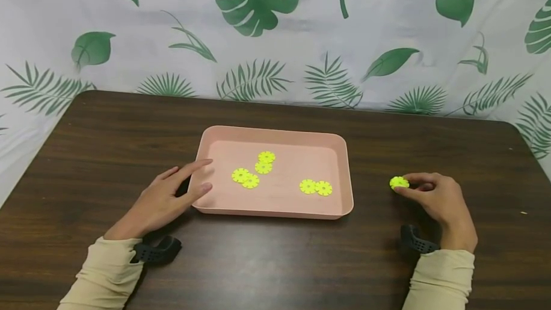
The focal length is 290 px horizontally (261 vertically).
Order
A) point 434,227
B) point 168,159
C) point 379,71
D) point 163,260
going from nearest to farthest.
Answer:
point 163,260, point 434,227, point 168,159, point 379,71

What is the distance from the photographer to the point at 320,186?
0.527 metres

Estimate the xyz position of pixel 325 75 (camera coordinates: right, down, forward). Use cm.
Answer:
(11.0, -19.3, 62.9)

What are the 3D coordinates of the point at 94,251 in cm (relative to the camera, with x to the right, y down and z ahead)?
(-23.8, 14.1, 38.9)

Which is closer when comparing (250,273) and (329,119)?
(250,273)

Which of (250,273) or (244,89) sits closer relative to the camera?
(250,273)

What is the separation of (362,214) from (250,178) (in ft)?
0.709

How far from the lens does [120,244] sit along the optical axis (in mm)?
385

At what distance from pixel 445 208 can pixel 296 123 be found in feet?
1.141

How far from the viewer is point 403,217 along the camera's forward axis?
514 millimetres

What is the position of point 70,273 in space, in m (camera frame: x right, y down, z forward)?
(-0.282, 0.181, 0.408)

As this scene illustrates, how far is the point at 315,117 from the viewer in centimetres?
68.1

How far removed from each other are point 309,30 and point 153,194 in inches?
16.86

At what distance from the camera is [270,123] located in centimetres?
63.5

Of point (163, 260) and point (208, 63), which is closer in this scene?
point (163, 260)

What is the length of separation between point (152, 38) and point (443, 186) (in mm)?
601

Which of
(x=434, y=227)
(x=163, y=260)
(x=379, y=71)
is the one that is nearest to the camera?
(x=163, y=260)

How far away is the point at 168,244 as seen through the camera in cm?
42.7

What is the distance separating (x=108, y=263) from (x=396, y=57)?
25.45 inches

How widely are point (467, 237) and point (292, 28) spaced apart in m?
0.490

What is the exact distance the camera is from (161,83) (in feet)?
2.090

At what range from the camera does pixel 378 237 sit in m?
0.481

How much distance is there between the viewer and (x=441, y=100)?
68.9 cm
